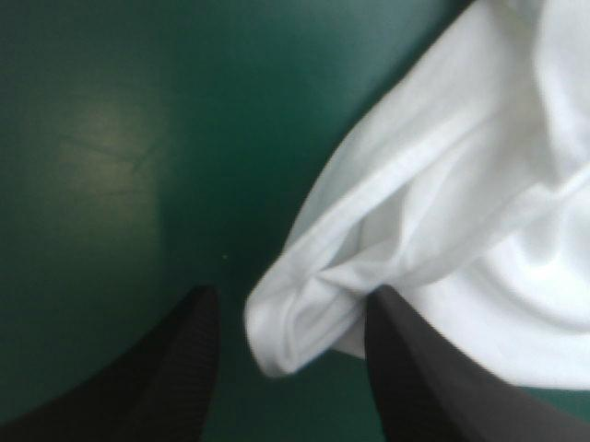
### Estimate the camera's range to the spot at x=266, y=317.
0.128 metres

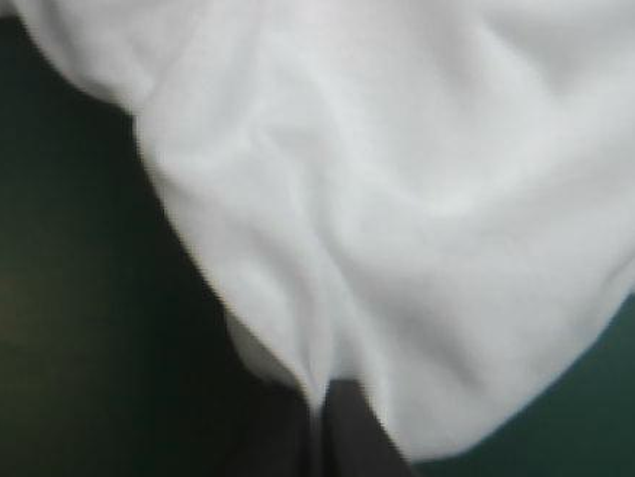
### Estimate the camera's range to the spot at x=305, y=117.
0.131 metres

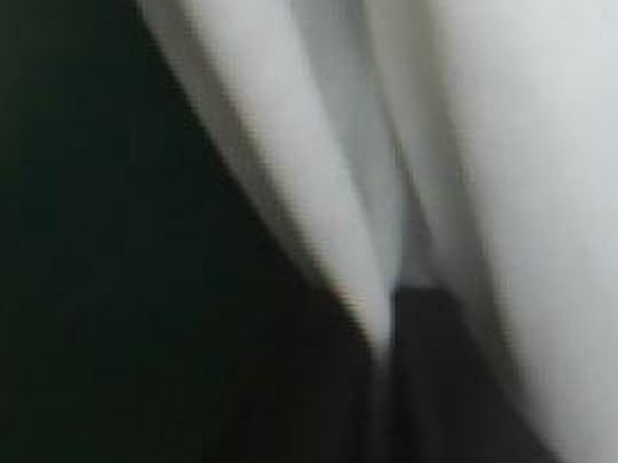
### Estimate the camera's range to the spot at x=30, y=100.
0.114 metres

